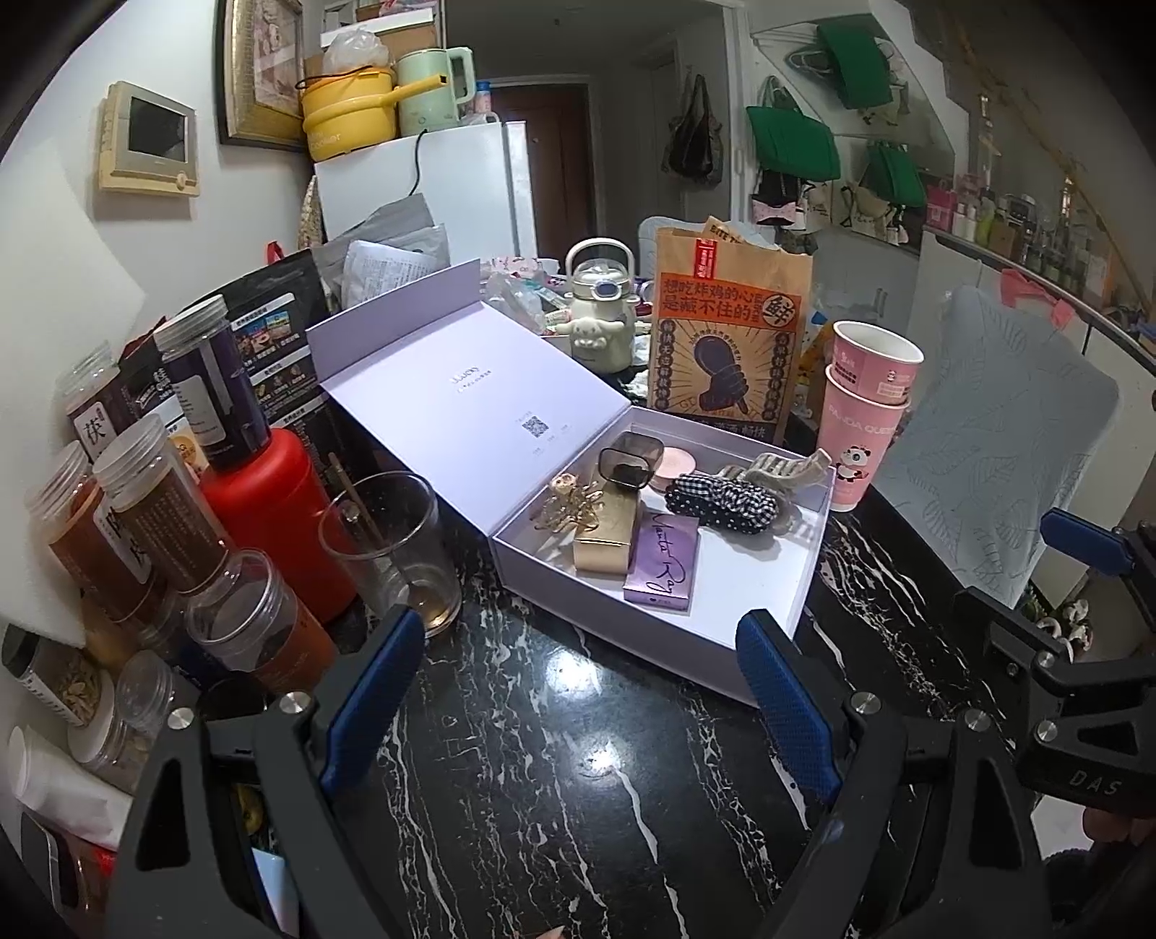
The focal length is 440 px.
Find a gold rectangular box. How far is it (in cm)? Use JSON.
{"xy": [600, 549], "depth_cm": 33.9}
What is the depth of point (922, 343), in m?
1.265
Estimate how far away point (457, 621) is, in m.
0.335
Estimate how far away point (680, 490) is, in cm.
39.8
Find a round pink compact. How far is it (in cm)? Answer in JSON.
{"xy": [676, 461], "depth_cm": 43.3}
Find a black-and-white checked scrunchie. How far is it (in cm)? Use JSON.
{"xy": [724, 503], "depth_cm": 36.2}
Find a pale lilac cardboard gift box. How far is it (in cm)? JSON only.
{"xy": [479, 405], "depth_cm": 39.0}
